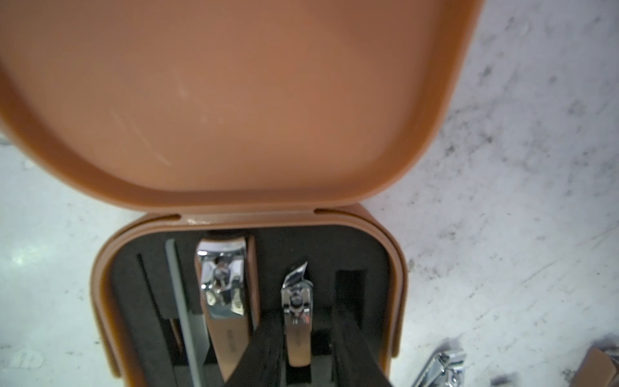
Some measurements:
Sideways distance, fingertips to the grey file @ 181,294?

left by 1.8 in

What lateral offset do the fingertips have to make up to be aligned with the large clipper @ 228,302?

left by 1.0 in

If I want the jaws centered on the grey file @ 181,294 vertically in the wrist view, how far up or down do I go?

up by 0.9 in

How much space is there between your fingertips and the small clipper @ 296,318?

about 0.6 in

